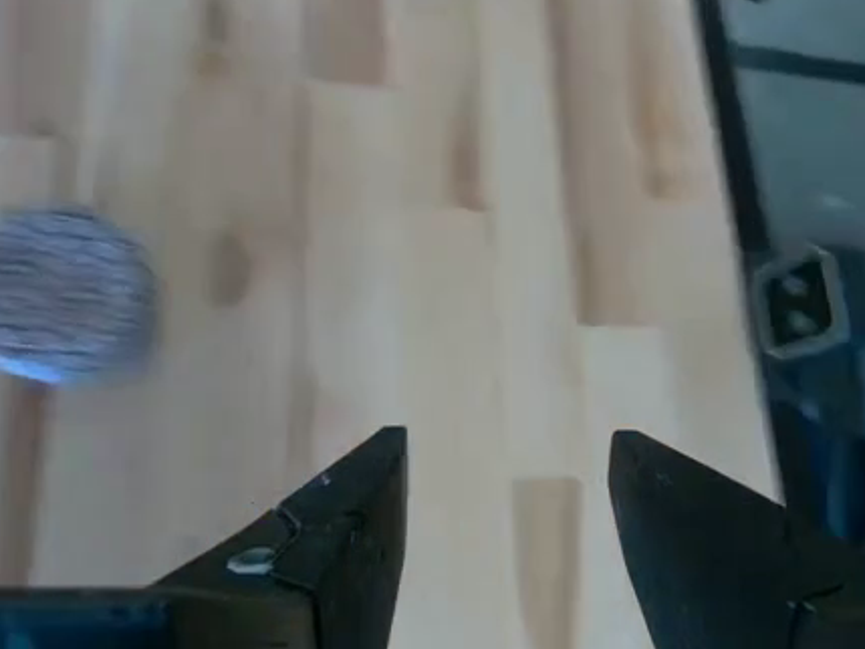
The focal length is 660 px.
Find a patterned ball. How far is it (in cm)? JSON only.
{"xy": [51, 291], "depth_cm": 22.0}
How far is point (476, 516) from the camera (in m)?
0.28
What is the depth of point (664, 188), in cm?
35.1
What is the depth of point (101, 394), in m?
0.25
